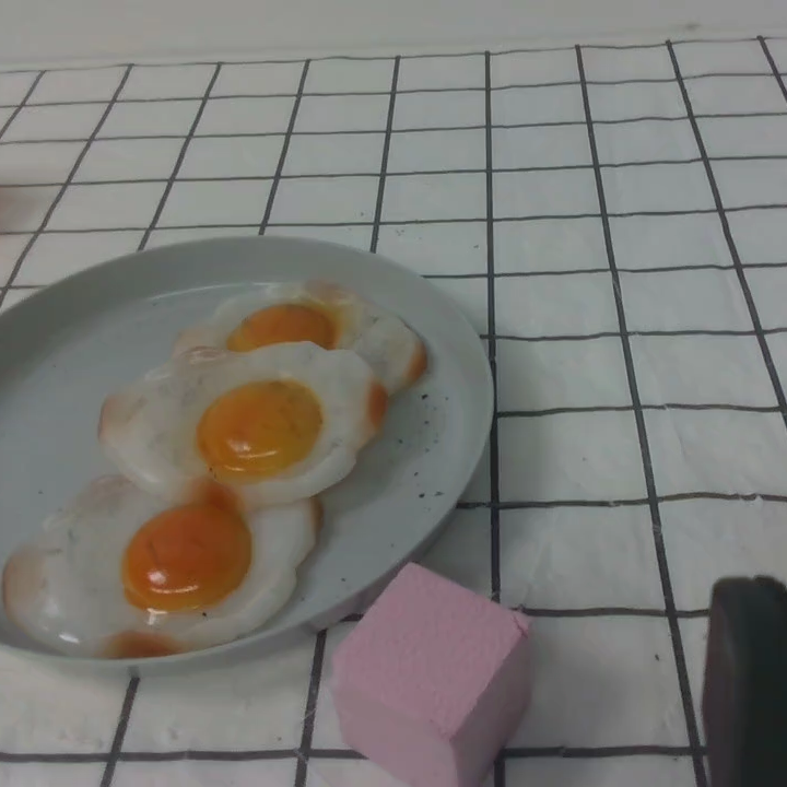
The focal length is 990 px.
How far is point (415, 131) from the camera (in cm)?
47.1
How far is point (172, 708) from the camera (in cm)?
25.5
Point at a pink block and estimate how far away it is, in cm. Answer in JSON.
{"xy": [431, 667], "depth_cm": 22.1}
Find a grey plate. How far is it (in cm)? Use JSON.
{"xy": [14, 404], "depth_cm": 33.6}
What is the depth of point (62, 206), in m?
0.436
